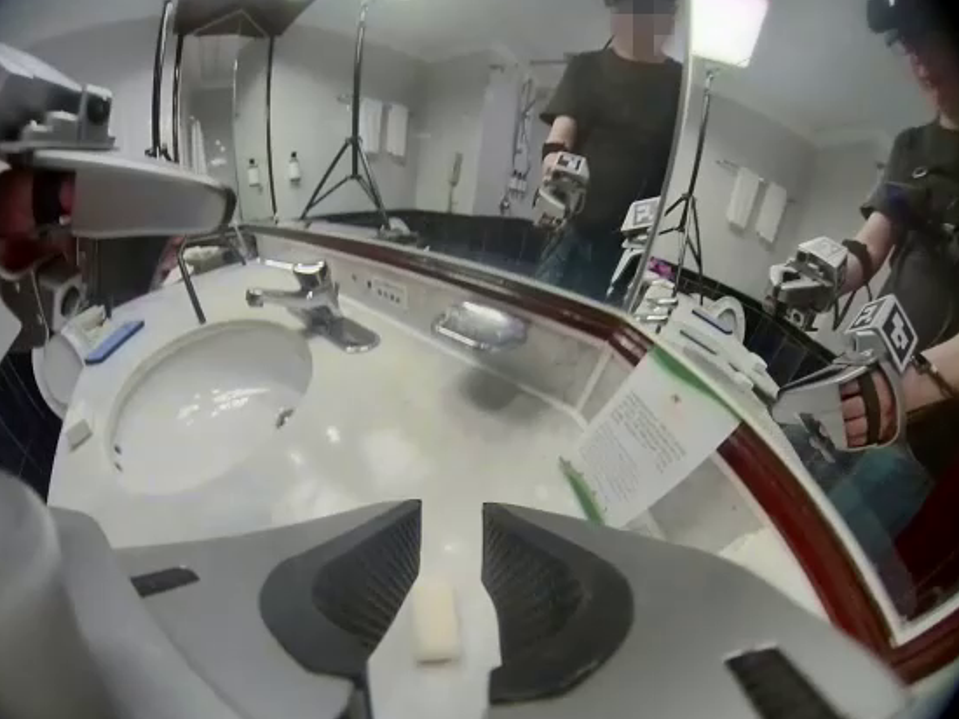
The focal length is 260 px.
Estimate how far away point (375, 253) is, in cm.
43.5
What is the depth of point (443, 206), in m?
1.858
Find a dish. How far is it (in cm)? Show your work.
Pixel: (478, 327)
Opposite edges: (438, 317), (526, 339)
Size in pixels = √((526 - 438)² + (339 - 317)²) = 91 px
Physical size ≈ 10.9 cm
Distance from the camera = focal length × physical size / size in pixels = 260 × 10.9 / 91 = 31.1 cm
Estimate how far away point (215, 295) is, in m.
0.554
